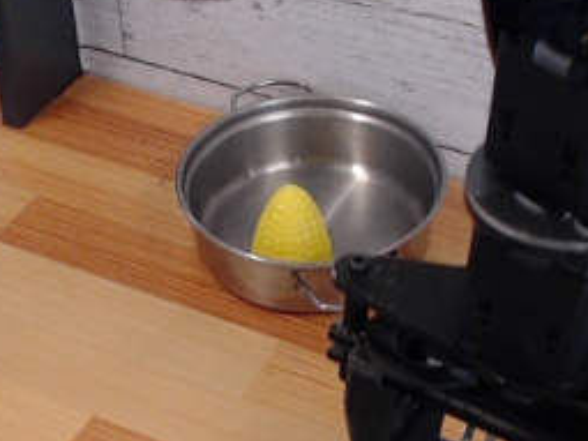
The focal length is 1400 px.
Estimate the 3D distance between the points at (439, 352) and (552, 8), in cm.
9.8
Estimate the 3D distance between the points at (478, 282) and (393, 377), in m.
0.04
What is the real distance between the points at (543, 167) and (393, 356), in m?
0.07
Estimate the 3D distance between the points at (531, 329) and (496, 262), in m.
0.02
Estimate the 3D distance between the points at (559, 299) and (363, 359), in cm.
5.9
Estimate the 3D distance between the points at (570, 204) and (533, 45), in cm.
3.2
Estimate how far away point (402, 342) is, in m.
0.33
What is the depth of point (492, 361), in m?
0.31
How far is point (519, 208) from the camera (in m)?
0.28
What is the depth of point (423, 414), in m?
0.35
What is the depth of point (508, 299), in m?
0.30
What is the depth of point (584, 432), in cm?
32.1
